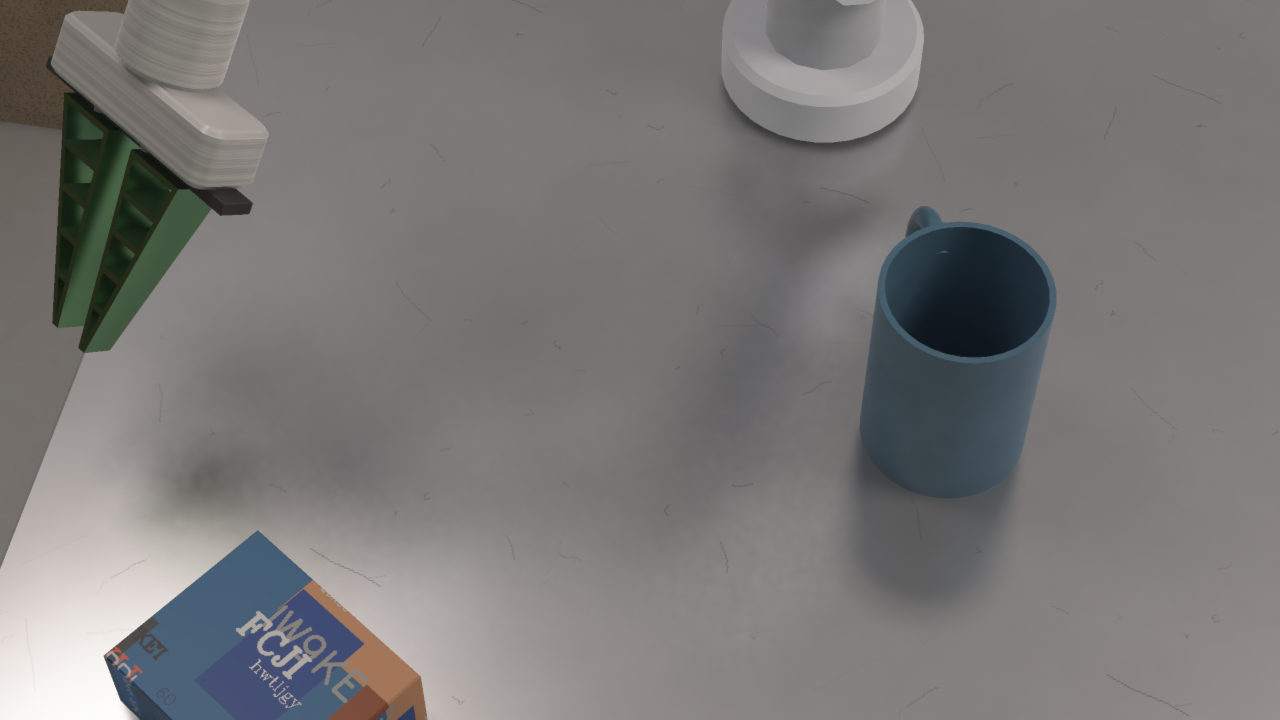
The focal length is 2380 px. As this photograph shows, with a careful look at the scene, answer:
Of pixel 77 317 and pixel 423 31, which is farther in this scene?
pixel 423 31

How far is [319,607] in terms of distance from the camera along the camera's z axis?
1.015 m

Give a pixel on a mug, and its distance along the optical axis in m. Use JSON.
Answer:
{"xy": [942, 397], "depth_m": 1.034}

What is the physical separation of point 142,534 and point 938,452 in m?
0.364

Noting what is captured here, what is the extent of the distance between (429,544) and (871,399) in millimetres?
212

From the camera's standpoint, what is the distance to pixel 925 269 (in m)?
1.074

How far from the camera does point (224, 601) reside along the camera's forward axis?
40.04 inches

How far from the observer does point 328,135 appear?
1226 mm

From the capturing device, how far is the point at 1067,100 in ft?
4.069

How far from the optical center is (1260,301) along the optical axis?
116.4 cm

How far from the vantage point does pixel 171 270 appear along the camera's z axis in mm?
1175

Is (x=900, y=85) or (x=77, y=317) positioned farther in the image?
(x=900, y=85)

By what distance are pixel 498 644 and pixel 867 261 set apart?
0.277 meters

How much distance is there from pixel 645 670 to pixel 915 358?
0.594 ft

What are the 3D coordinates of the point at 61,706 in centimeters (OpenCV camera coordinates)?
(-25.2, 15.1, 103.5)

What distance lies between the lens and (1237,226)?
1191mm

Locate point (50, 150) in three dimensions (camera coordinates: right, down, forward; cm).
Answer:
(-56.0, -19.9, 225.9)

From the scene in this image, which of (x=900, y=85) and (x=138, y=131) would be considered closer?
(x=138, y=131)
